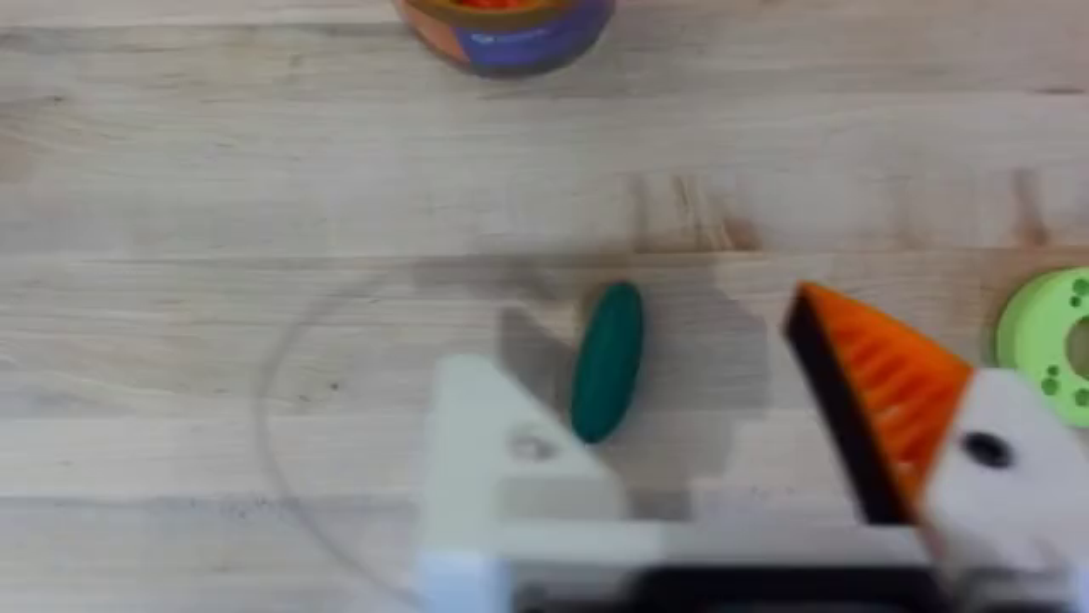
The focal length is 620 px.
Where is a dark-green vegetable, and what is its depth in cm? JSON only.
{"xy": [606, 361], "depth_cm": 34.0}
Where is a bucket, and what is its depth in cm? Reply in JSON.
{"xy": [506, 26], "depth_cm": 32.3}
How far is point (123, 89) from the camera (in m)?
0.393
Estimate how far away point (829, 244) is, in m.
0.374
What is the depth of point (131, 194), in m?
0.383
